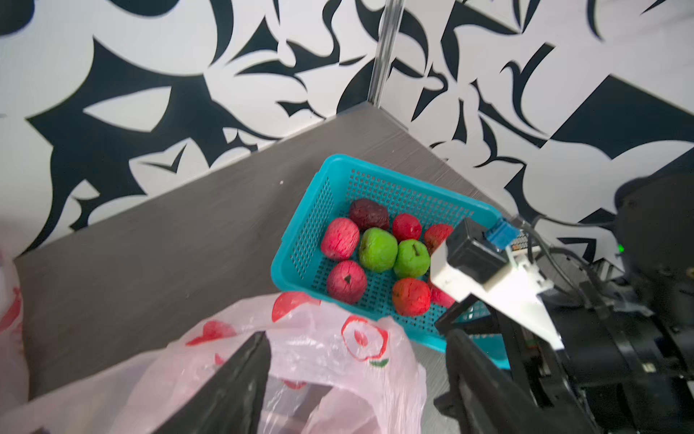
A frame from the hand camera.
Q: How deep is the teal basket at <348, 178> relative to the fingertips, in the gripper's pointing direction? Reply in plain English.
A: It's 39.9 centimetres.
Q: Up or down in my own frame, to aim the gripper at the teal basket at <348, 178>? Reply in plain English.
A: Move the gripper down.
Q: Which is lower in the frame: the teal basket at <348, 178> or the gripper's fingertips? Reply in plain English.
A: In the frame, the gripper's fingertips appear lower than the teal basket at <348, 178>.
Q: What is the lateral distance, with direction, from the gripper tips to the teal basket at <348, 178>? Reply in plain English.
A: Just about 0.4 centimetres to the left.
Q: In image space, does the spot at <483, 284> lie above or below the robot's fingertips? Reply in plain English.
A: In the photo, the spot at <483, 284> is above the robot's fingertips.
